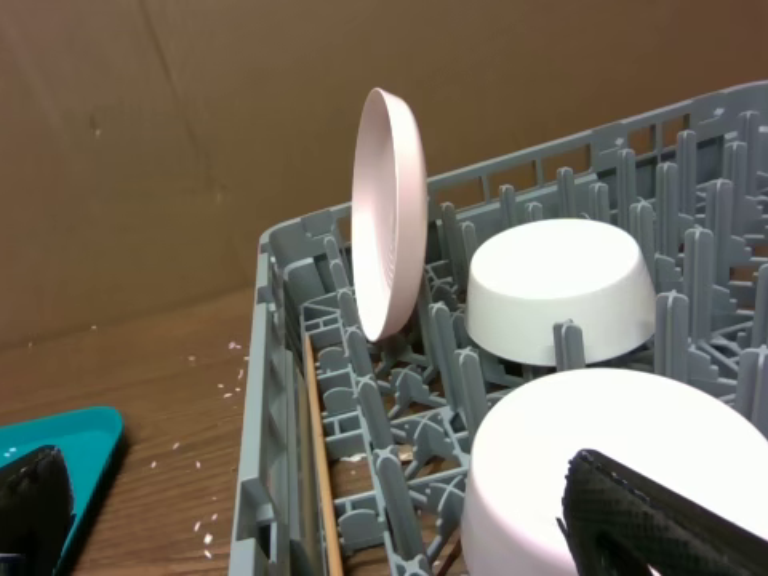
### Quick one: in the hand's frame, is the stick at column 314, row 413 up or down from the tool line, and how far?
down: 160 mm

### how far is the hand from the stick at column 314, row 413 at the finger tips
272 mm

